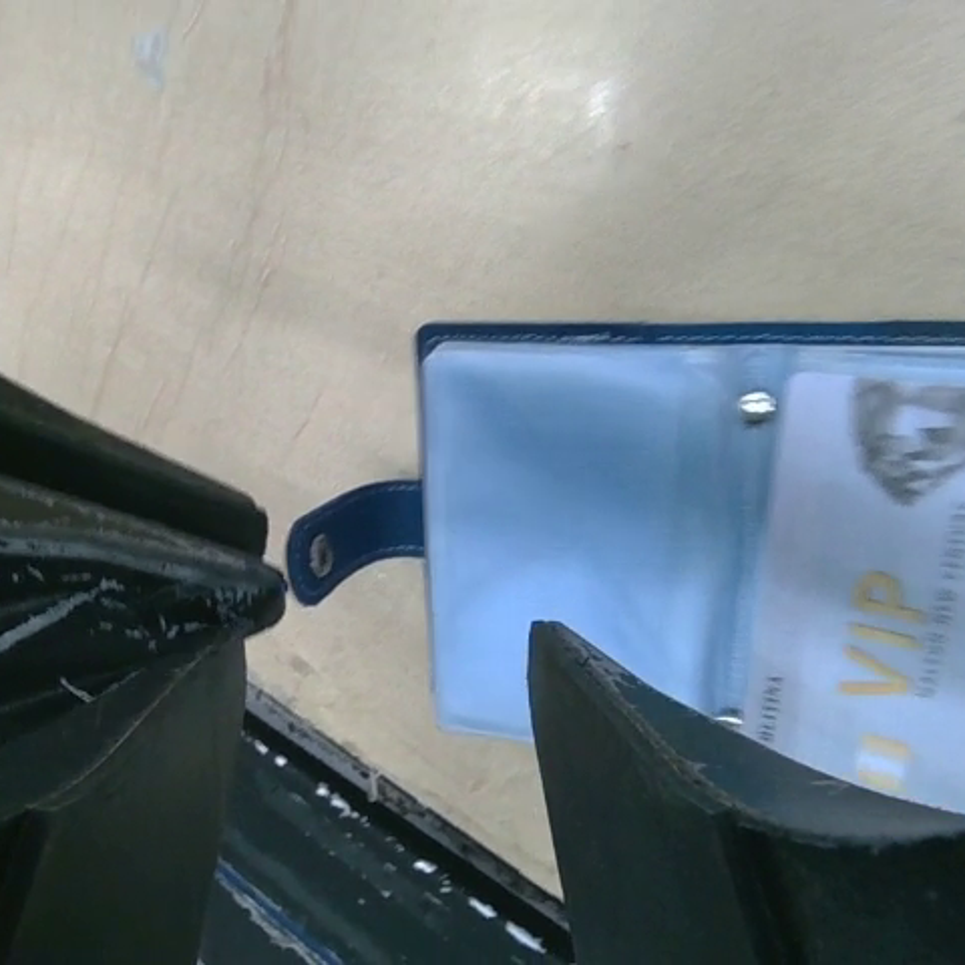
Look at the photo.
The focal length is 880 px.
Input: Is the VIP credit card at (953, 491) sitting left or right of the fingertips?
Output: right
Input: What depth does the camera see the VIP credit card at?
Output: roughly 6.1 in
